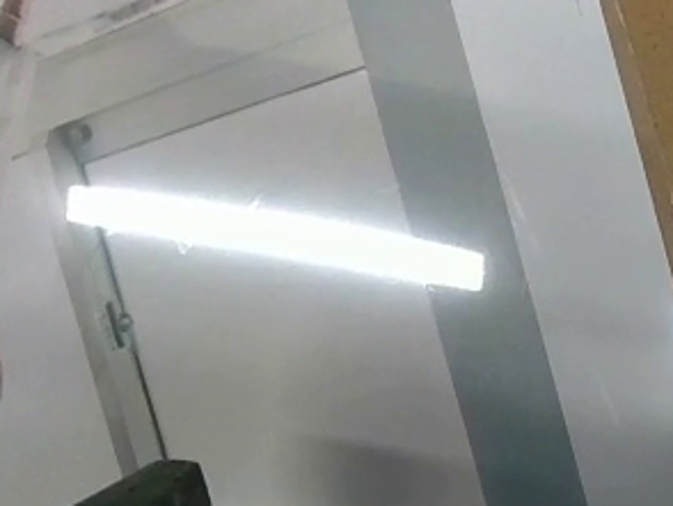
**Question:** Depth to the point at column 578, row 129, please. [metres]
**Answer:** 0.169

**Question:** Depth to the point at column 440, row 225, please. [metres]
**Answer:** 0.176

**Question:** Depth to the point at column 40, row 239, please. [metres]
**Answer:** 0.203

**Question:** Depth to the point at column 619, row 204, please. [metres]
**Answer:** 0.166

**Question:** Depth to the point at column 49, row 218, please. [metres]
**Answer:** 0.203

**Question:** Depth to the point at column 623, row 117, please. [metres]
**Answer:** 0.167

